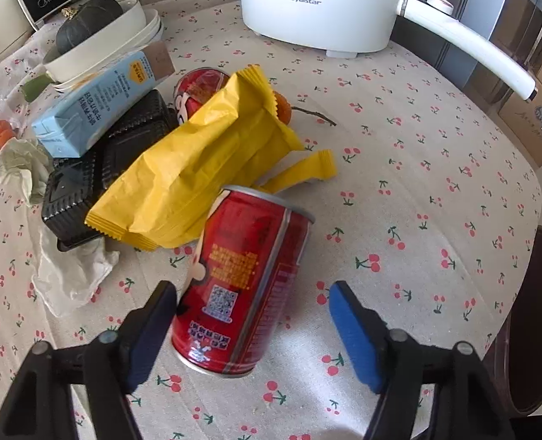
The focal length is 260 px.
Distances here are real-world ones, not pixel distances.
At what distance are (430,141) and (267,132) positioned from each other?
0.18 m

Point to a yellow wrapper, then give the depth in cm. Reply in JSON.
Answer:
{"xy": [197, 167], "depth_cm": 11.6}

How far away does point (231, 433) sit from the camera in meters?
0.12

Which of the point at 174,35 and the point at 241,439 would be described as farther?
the point at 174,35

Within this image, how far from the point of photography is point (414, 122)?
0.21 m

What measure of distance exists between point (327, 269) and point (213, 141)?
0.10 m

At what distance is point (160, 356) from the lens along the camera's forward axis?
13.5 cm

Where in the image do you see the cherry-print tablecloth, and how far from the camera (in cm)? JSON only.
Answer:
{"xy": [408, 208], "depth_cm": 16.9}

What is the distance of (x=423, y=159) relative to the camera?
0.19 meters

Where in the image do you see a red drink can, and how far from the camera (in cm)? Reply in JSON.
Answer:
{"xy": [242, 282], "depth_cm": 10.1}

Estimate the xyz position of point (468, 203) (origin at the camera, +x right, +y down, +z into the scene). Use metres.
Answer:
(0.175, -0.014, 0.174)

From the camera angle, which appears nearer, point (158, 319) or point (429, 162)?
point (158, 319)

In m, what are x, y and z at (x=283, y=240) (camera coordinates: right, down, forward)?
(0.005, 0.008, 0.106)

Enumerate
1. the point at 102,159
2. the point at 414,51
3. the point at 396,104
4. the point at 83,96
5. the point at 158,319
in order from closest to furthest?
the point at 158,319 → the point at 83,96 → the point at 102,159 → the point at 396,104 → the point at 414,51

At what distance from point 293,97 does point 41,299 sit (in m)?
0.29

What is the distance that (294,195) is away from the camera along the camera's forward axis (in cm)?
17.0

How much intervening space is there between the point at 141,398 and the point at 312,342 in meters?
0.12

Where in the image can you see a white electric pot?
(325, 1)

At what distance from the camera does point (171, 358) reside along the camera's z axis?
0.443ft

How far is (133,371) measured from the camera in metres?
0.06

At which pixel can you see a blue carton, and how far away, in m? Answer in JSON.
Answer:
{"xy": [97, 104], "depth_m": 0.124}

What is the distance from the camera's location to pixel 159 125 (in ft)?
0.48
